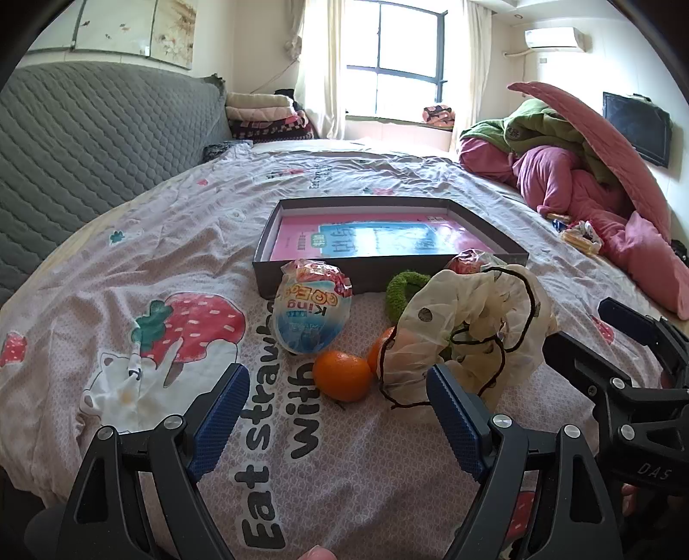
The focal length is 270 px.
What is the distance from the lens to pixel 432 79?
259.9 cm

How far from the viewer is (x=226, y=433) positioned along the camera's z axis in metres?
0.080

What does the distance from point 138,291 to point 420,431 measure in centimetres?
29.2

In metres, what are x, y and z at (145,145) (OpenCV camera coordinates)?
(-0.711, -0.547, 0.654)

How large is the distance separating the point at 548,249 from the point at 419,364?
1.371 feet

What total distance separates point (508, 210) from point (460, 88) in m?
2.976

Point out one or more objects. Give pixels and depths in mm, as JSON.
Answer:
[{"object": "box", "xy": [316, 275], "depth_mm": 181}, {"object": "orange", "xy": [342, 376], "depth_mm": 154}]

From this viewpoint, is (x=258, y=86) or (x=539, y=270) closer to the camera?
(x=539, y=270)

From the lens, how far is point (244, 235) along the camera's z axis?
1.186 ft

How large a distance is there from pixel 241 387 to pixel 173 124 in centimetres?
128.3

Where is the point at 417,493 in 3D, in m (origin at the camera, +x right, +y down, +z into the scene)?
(0.041, 0.106, 0.110)

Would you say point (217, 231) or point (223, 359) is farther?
point (217, 231)

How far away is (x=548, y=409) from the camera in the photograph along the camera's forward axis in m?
0.137

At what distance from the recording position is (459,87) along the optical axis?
7.247 feet

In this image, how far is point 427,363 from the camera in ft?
0.466

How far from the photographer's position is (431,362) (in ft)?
0.465

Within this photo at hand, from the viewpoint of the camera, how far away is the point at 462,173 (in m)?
0.748

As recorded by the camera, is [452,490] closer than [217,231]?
Yes
